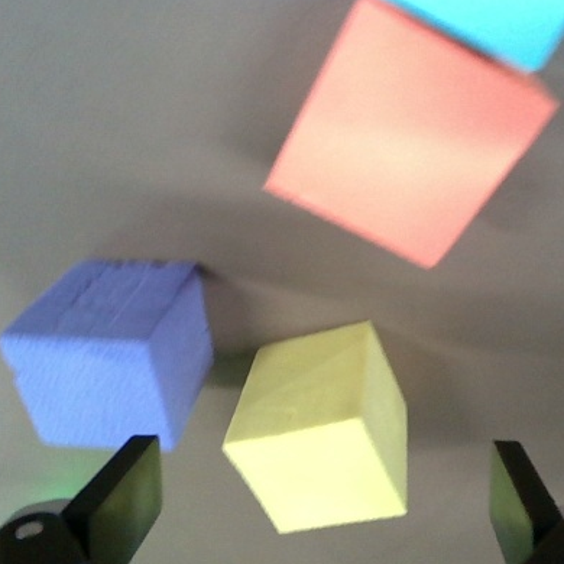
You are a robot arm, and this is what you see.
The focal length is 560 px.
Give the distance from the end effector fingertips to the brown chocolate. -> brown chocolate not visible
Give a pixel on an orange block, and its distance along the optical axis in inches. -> (x=408, y=126), 6 inches
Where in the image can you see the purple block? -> (x=113, y=353)
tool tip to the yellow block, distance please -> 2 inches
